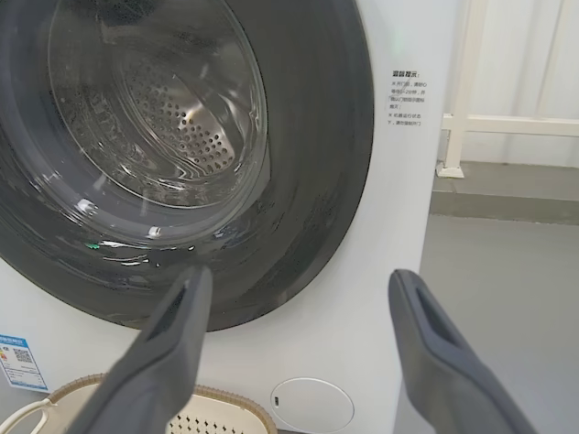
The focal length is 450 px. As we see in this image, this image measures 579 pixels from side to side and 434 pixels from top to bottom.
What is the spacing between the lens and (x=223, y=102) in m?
0.446

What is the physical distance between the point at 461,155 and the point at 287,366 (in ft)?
3.168

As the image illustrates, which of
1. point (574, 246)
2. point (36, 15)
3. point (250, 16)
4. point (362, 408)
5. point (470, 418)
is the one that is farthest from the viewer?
point (574, 246)

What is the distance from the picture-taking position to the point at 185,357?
0.083 metres

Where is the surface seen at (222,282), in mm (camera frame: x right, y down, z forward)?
(-67, 64, 453)

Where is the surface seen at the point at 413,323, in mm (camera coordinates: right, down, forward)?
(24, 20, 88)

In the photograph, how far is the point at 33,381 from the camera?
25.57 inches

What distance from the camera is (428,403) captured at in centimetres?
8.3

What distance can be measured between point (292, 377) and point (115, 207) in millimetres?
285

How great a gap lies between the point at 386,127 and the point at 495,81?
36.22 inches

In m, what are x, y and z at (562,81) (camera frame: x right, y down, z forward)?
(0.678, -0.336, 1.119)

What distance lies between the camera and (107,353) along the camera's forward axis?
0.583 m

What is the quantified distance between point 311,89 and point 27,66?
11.80 inches

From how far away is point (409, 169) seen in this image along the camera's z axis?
1.310 feet

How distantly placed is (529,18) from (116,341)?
1.121 metres

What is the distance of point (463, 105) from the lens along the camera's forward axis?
1138 millimetres

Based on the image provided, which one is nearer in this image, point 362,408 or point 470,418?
point 470,418

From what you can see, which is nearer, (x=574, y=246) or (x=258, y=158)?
(x=258, y=158)

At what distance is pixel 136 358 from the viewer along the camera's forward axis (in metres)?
0.077

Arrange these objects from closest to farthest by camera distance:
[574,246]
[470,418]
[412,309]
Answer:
1. [470,418]
2. [412,309]
3. [574,246]

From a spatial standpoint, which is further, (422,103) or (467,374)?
(422,103)

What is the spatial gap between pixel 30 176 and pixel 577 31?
1.187 m

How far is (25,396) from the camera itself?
2.204 feet
